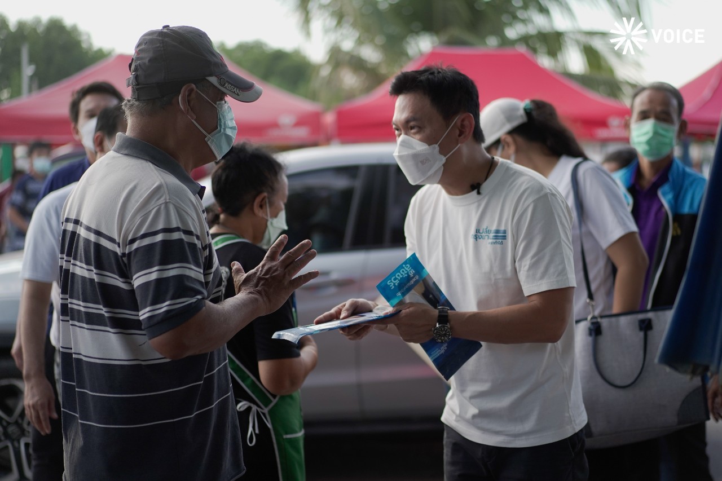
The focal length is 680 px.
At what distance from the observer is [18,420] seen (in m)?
3.86

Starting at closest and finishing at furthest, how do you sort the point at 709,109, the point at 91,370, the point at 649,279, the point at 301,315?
1. the point at 91,370
2. the point at 649,279
3. the point at 301,315
4. the point at 709,109

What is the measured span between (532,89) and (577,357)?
265 inches

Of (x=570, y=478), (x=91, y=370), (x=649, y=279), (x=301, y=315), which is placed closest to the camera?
(x=91, y=370)

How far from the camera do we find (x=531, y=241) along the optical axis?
199cm

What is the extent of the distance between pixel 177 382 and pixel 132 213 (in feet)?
1.36

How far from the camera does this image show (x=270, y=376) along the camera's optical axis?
2.10 meters

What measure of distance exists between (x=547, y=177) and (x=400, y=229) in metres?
1.44

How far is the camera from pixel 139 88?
165cm

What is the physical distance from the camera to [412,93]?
222 centimetres

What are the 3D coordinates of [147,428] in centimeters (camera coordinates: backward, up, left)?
(-159, -44, 50)

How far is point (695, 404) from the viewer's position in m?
2.58

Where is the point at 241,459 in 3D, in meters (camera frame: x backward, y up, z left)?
(-1.85, -0.59, 0.32)

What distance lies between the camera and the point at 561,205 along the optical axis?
207cm

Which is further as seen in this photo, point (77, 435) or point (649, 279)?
point (649, 279)

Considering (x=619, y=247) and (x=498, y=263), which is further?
(x=619, y=247)

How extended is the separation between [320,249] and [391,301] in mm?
2262

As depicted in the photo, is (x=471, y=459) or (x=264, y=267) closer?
(x=264, y=267)

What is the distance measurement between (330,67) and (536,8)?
5761 mm

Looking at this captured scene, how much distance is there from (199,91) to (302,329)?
26.8 inches

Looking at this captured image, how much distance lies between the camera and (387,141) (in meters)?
8.05

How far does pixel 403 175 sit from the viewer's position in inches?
170

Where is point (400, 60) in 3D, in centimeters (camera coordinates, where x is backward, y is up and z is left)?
(-1759, 465, -101)
